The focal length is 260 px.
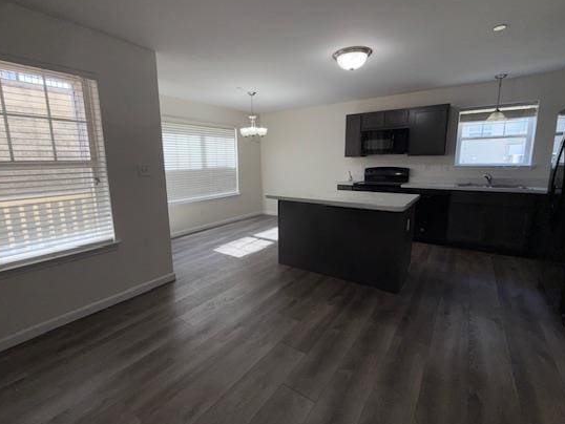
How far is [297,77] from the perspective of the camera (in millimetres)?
3474

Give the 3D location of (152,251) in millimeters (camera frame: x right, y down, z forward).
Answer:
(-1391, 416, 2763)

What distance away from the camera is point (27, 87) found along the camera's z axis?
72.9 inches

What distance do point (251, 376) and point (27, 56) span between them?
274cm

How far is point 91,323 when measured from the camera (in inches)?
86.4

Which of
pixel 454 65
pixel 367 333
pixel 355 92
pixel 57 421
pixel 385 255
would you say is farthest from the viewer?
pixel 355 92

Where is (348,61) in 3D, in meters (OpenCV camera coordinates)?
(0.64, -1.48, 2.51)

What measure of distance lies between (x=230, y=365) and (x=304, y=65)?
123 inches

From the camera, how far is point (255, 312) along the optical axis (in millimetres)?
2352

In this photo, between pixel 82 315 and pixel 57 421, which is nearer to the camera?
pixel 57 421

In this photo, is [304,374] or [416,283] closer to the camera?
[304,374]

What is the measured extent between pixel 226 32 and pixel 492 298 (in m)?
3.51

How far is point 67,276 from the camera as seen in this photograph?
2158 mm

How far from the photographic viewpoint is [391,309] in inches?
94.8

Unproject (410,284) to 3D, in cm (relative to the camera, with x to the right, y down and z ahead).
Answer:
(138, 78, 286)

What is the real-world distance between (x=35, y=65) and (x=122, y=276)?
1.86 m

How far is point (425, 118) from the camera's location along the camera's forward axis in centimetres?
416

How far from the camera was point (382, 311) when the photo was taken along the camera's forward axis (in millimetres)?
2375

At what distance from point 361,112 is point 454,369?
431cm

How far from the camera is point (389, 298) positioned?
258cm

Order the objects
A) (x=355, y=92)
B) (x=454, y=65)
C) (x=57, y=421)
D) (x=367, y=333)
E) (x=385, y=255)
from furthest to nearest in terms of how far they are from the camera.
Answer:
(x=355, y=92), (x=454, y=65), (x=385, y=255), (x=367, y=333), (x=57, y=421)

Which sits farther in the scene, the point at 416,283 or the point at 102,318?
the point at 416,283

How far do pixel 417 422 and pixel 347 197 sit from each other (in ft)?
6.22
